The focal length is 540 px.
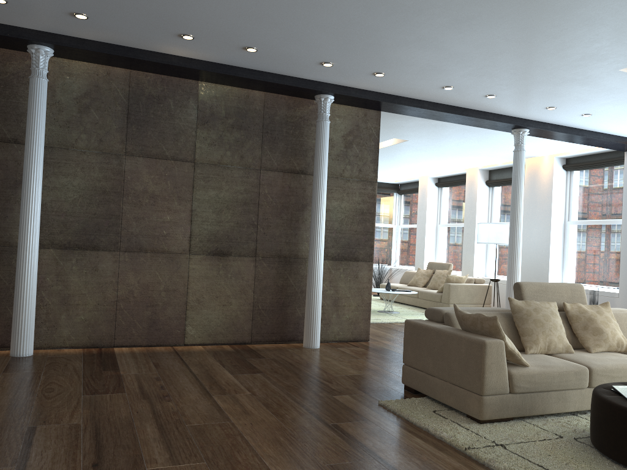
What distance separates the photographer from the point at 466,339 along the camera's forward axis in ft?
12.5

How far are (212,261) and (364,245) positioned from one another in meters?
1.92

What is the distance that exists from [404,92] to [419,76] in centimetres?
60

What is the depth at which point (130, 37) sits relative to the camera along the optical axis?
502 cm

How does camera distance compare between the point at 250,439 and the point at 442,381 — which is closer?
the point at 250,439

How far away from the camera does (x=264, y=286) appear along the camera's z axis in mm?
6255

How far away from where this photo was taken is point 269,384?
451 centimetres

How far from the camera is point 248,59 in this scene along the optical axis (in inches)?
214

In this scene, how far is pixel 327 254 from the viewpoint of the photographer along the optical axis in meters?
6.57

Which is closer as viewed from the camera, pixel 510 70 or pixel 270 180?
pixel 510 70

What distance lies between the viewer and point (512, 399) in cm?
376

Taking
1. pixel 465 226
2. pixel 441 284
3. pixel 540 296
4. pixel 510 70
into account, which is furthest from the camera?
pixel 465 226

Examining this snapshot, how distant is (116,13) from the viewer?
14.7ft

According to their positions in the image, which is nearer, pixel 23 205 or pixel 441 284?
pixel 23 205

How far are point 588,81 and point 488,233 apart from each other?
13.9ft

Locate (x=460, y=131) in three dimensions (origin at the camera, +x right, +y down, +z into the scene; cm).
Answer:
(222, -156, 821)

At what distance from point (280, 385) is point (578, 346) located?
259 cm

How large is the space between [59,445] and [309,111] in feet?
15.0

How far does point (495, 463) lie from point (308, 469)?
104 centimetres

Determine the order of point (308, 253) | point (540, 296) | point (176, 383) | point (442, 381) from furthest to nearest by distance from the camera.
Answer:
point (308, 253) > point (540, 296) > point (176, 383) > point (442, 381)

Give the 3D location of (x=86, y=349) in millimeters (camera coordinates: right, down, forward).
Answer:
(-2296, 1156, 5495)

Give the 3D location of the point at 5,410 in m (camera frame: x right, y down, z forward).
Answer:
(-1.98, 1.13, 3.50)

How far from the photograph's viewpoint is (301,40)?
4855 millimetres
